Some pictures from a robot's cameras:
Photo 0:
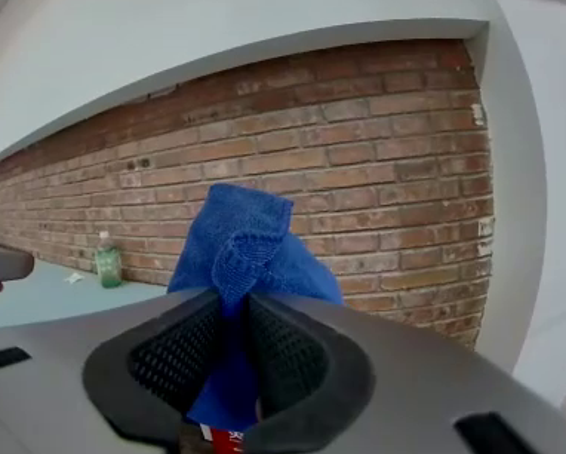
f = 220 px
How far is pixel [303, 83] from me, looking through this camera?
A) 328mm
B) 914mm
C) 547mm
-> C)
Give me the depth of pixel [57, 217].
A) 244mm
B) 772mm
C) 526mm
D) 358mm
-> B)
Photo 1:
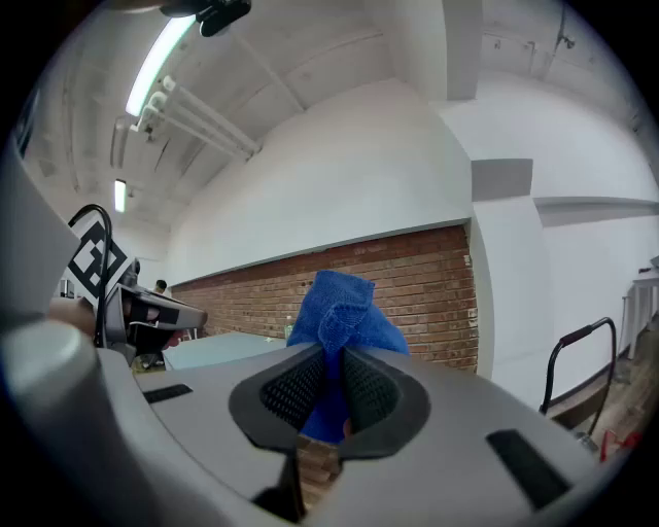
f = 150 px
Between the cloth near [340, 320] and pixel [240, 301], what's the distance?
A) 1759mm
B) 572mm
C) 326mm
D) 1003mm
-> A)
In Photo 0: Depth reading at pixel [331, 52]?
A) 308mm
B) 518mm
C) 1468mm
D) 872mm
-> B)
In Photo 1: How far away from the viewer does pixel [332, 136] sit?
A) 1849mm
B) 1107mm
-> B)
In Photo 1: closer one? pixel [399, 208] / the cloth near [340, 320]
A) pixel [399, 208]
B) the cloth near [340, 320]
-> B)
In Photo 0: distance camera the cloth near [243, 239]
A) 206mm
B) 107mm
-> B)
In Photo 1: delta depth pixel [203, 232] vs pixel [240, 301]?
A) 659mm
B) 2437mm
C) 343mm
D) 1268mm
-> C)
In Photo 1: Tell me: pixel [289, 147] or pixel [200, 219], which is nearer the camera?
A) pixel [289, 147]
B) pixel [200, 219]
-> A)
